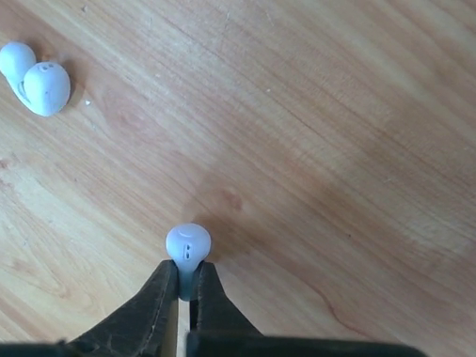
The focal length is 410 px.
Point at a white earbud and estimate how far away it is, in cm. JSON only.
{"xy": [39, 80], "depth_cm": 13.5}
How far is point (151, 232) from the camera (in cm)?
16.3
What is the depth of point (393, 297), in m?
0.138
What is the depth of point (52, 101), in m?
0.141
